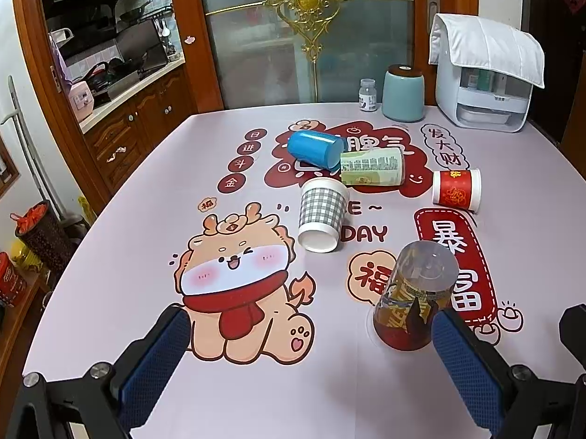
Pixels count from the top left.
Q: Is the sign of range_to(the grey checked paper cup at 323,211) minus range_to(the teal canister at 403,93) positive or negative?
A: Negative
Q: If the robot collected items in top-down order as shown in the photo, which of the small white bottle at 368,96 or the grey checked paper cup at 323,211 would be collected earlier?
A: The small white bottle
